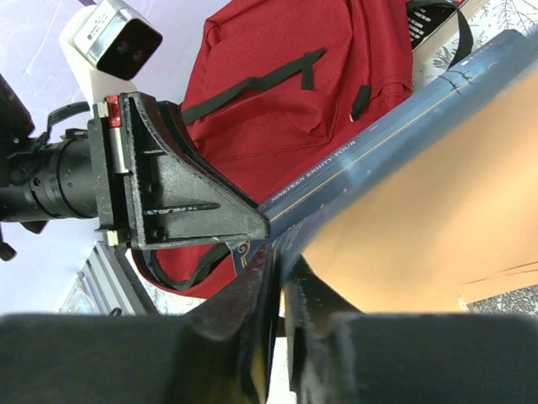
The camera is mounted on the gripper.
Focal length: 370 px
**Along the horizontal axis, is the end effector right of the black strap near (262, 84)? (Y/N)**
Y

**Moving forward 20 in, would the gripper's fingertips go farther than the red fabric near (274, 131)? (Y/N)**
Y

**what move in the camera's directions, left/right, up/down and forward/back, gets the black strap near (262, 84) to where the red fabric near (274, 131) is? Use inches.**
right 0.6 / down 2.7 / back 2.0

